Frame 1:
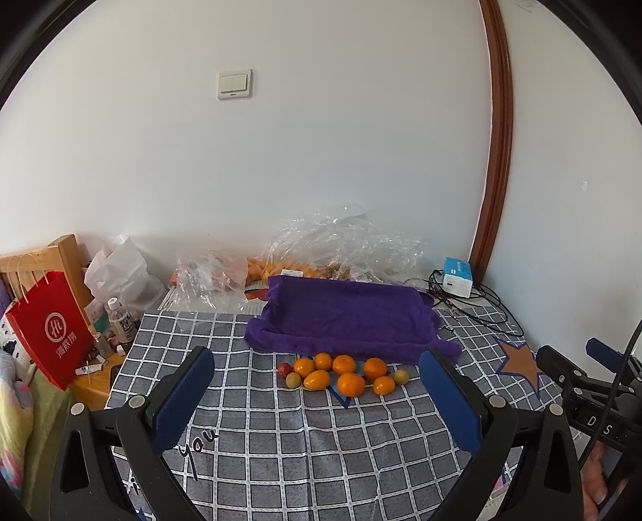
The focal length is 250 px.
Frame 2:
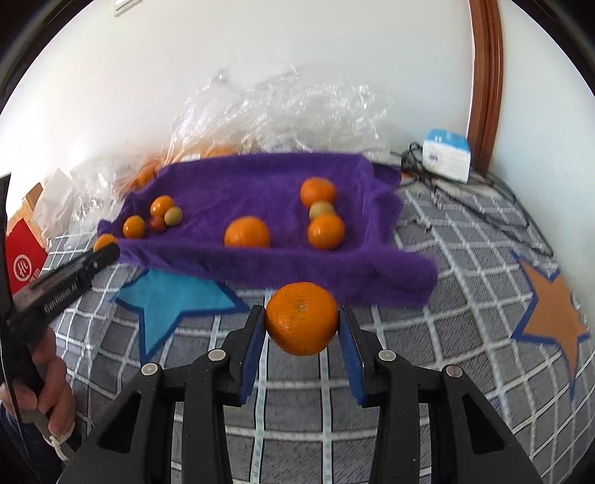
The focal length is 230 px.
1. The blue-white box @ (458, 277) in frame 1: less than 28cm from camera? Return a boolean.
False
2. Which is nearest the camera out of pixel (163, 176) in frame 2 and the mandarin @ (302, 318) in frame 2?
The mandarin @ (302, 318) in frame 2
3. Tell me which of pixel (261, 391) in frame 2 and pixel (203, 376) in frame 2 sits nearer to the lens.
Pixel (203, 376) in frame 2
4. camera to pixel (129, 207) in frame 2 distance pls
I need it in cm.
Roughly 25.9cm
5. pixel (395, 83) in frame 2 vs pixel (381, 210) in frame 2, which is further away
Pixel (395, 83) in frame 2
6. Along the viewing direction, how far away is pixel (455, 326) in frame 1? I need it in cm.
Roughly 49.9cm
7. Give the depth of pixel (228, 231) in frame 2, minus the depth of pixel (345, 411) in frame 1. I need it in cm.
-12.3cm
